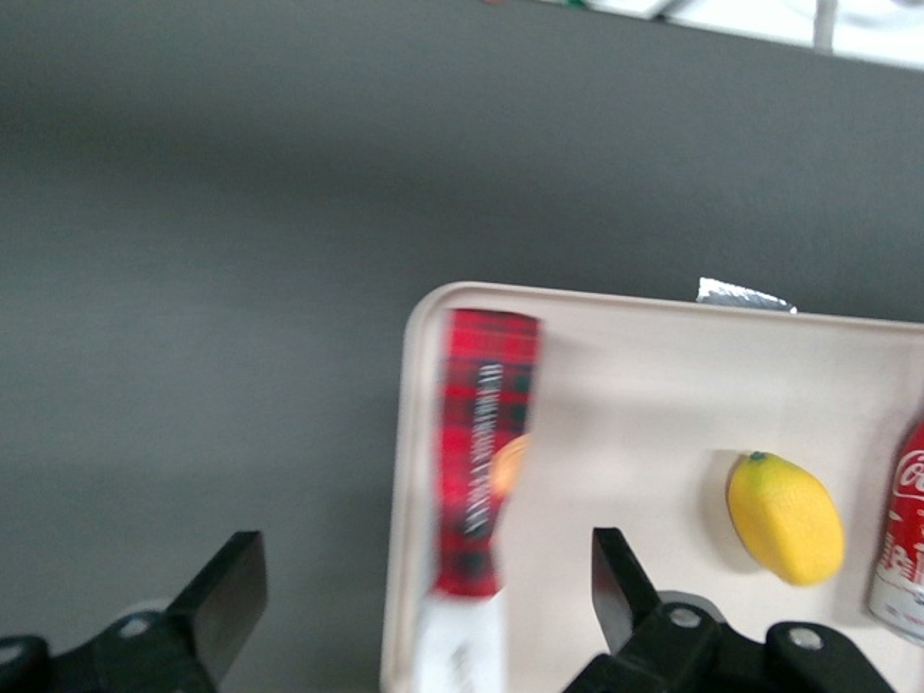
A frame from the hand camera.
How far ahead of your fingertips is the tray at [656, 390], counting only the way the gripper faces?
About 190 millimeters, forward only.
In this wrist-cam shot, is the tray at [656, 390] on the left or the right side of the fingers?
Right, that's it.
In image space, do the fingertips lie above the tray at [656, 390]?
No.
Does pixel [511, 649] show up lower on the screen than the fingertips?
Yes.
